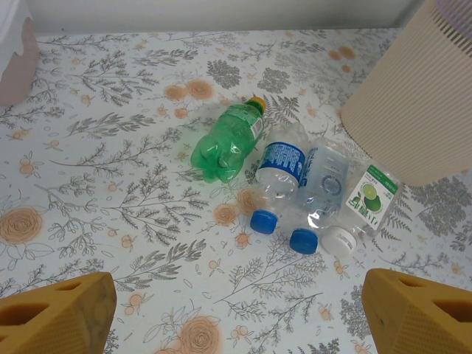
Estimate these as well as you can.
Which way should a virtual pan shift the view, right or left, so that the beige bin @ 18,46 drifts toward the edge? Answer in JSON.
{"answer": "right"}
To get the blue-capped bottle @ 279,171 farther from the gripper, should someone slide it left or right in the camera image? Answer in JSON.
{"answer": "right"}
